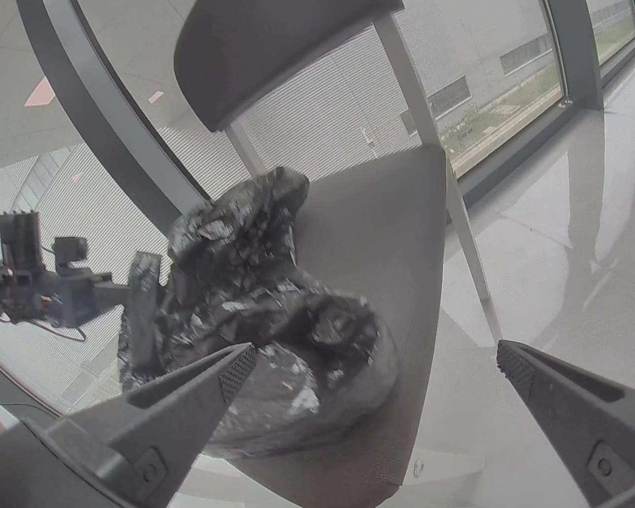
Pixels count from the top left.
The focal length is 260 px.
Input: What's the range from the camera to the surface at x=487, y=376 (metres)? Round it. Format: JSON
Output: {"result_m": 0.43}
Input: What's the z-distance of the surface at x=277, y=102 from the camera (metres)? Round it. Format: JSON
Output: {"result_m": 0.58}
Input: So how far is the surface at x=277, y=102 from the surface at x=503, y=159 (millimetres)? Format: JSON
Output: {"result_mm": 766}
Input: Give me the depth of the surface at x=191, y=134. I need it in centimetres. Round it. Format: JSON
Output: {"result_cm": 56}
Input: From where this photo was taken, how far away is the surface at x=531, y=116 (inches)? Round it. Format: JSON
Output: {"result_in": 27}
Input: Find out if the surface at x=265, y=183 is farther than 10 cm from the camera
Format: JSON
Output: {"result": true}
